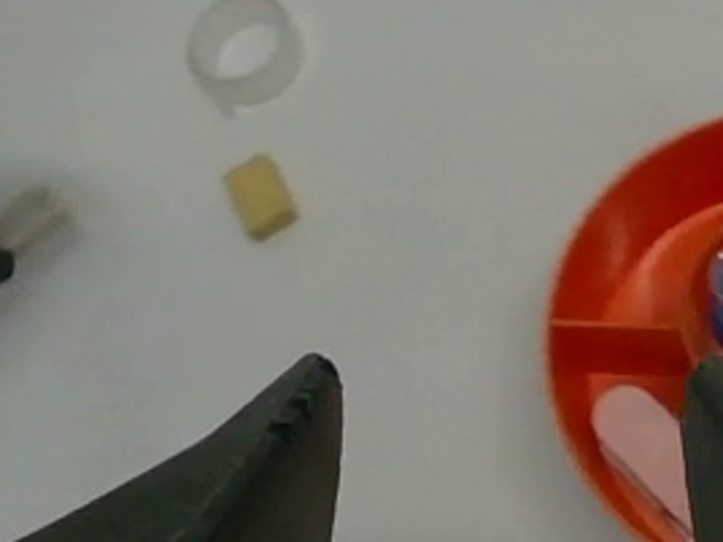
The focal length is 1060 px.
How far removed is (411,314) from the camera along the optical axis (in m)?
0.443

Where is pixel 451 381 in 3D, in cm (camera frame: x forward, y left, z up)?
(42.8, -3.7, -4.4)

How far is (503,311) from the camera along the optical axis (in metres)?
0.429

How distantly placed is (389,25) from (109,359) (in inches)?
7.64

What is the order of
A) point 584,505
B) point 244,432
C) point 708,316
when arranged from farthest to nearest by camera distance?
1. point 584,505
2. point 708,316
3. point 244,432

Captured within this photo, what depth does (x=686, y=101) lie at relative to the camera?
42.9 cm

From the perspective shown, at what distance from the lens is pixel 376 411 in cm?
43.6

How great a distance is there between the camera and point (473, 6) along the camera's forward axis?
0.478 metres

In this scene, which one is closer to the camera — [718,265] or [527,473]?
[718,265]

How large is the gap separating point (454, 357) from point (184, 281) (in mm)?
129

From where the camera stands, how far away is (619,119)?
437 mm

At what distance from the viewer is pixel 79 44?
0.548 metres

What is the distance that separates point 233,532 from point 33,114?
48.6cm

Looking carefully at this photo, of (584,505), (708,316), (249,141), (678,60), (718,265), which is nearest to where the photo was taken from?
(718,265)

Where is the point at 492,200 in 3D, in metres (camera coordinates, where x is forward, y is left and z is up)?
(0.446, -0.056, 0.030)

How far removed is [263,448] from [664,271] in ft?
0.882

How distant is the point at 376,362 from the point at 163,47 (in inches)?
7.84

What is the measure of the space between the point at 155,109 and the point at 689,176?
0.276 metres

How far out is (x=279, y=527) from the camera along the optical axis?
0.104 meters

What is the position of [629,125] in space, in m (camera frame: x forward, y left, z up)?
(0.435, -0.113, 0.061)

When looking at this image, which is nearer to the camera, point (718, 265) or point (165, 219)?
point (718, 265)

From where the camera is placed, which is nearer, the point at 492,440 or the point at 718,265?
the point at 718,265

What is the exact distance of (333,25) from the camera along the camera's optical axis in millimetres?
501
